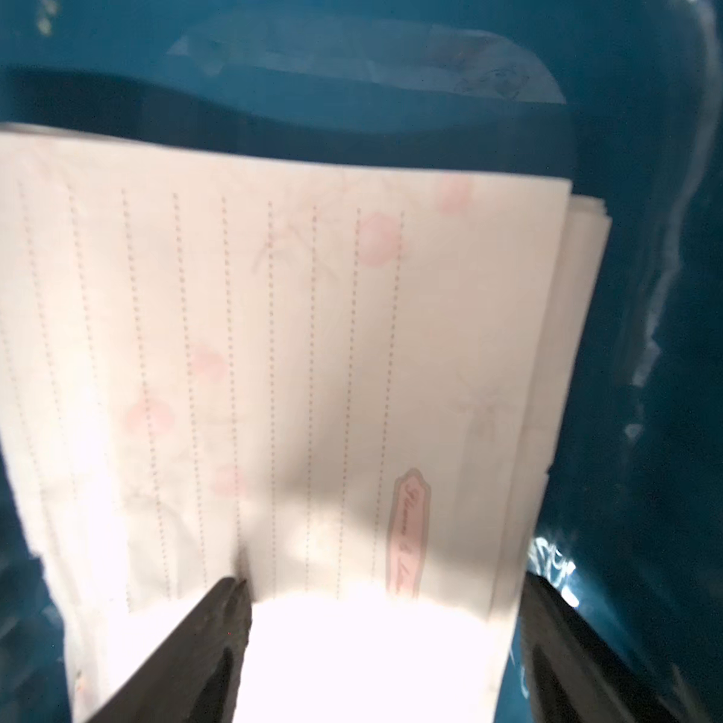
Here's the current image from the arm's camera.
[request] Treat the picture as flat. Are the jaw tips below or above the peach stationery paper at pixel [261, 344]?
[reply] Below
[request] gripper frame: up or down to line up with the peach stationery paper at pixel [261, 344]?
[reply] Up
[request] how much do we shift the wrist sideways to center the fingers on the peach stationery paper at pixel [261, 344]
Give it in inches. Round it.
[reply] Left 1 inch
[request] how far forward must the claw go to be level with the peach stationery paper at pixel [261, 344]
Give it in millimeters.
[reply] 8 millimeters
